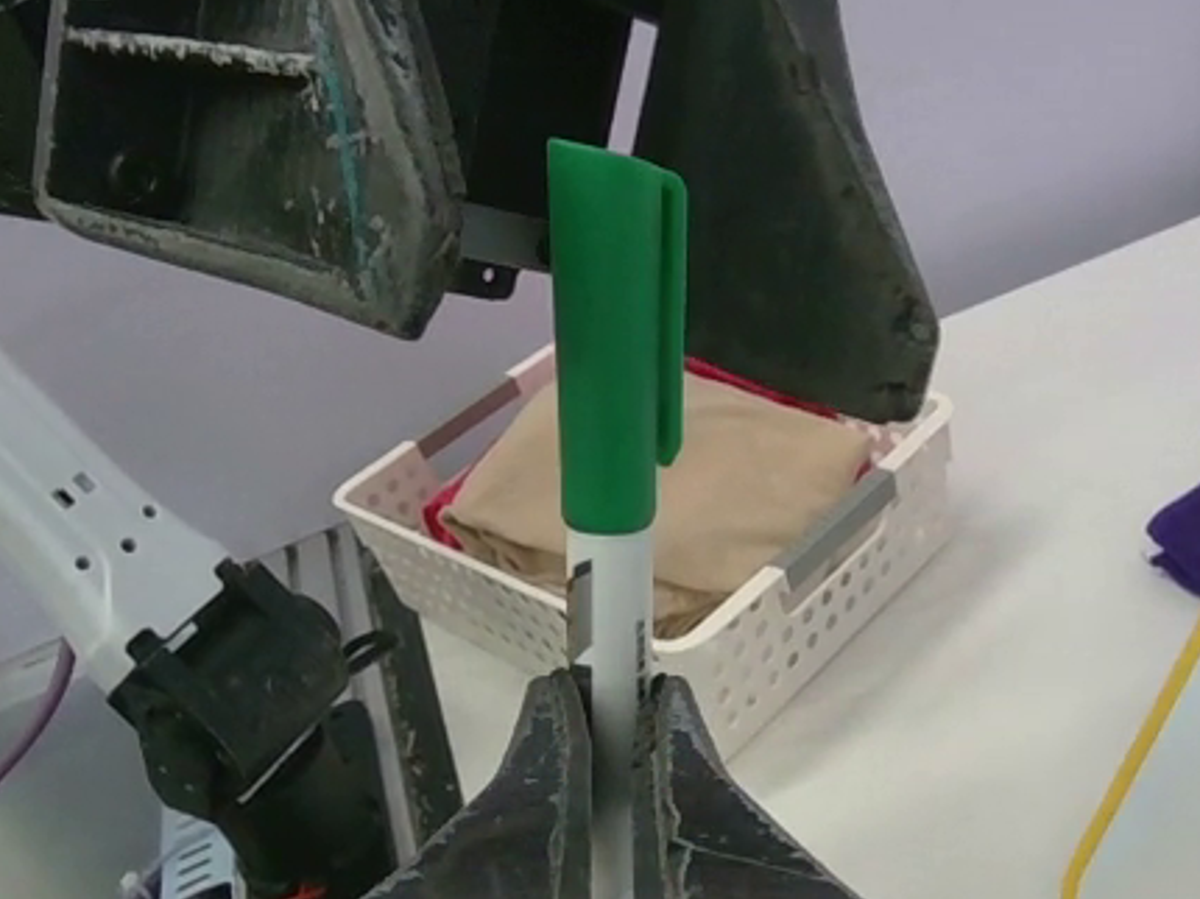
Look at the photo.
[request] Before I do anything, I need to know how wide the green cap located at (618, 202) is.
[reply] about 1.3 cm
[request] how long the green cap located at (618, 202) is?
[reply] about 4.0 cm
